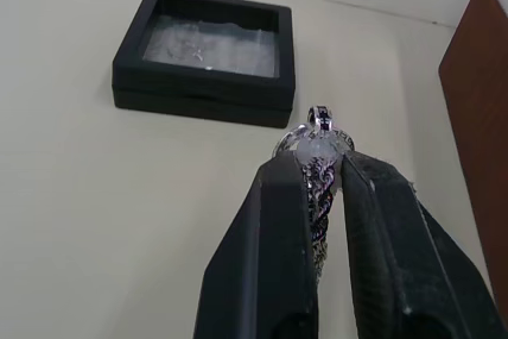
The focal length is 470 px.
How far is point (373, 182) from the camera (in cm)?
7.9
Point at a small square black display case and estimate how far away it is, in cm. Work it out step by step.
Position in the image: (150, 86)
Opposite edges: (121, 45), (293, 66)
Apparent size = sqrt((293 - 121)^2 + (66 - 45)^2) = 173 px
Real size ≈ 6.7 cm
Depth = focal length * real size / apparent size = 470 * 6.7 / 173 = 18.2 cm
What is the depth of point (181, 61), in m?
0.193
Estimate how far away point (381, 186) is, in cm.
7.8
